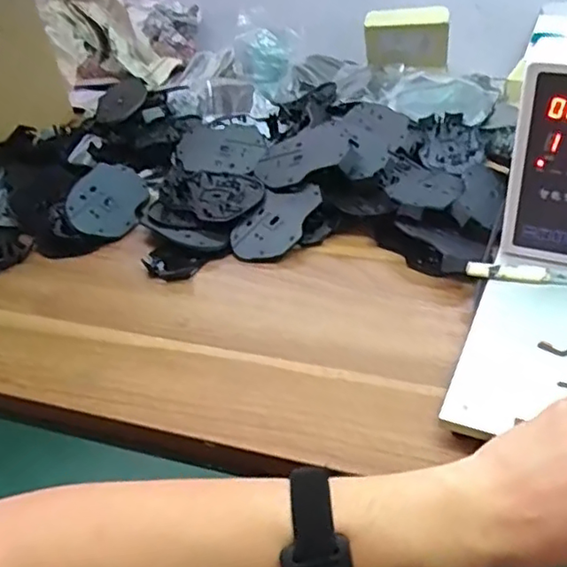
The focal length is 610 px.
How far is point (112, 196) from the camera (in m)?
0.69
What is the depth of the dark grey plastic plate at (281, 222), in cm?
64.8
